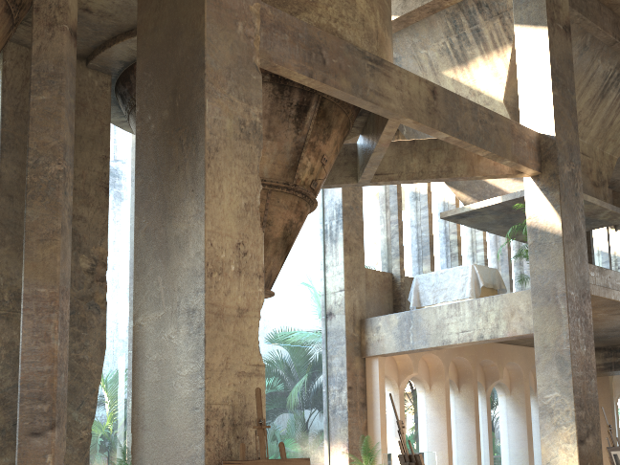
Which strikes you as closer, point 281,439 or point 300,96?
point 300,96

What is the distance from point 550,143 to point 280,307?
47824 mm

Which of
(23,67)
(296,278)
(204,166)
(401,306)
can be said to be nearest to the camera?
(204,166)

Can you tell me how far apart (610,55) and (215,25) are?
11.2m

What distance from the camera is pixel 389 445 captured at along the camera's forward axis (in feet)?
169

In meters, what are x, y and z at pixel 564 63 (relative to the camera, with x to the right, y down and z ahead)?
(4.01, -2.66, 13.31)

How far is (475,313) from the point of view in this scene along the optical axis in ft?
45.0

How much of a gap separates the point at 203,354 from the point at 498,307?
25.2ft

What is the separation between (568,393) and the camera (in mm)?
11752

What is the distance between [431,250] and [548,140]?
5.05 metres

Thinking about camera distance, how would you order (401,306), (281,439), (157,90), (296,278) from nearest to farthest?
1. (157,90)
2. (401,306)
3. (281,439)
4. (296,278)

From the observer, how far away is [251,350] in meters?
7.10

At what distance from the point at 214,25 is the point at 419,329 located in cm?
823

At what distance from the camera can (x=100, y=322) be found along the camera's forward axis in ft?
33.3

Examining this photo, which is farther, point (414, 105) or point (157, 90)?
point (414, 105)

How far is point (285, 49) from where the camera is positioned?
9.42 meters

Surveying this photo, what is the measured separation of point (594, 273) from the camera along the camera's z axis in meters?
13.3

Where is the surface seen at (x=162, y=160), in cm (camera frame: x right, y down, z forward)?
(-130, -63, 770)

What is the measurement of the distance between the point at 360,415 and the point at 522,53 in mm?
6865

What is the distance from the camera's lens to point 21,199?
9.84 metres

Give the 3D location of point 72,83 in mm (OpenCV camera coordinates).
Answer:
(-2226, -1383, 8316)

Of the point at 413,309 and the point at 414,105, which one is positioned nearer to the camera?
the point at 414,105

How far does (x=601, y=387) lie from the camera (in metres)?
21.3
